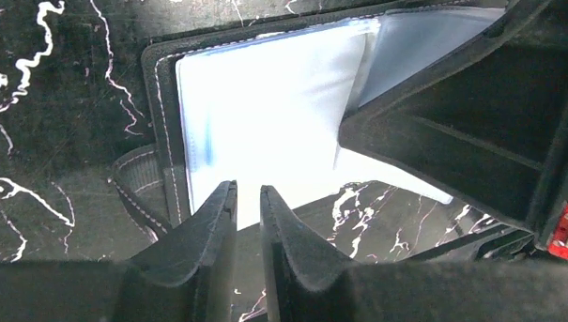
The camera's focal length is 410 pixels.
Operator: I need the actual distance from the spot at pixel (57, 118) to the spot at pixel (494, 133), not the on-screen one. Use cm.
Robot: 14.6 cm
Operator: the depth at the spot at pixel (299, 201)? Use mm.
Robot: 213 mm
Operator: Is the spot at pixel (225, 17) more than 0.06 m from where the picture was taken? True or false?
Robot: true
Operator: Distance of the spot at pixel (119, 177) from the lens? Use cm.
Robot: 14.1 cm
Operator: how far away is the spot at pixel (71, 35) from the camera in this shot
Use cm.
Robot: 11.0 cm
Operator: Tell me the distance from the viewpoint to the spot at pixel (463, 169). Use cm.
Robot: 15.7 cm
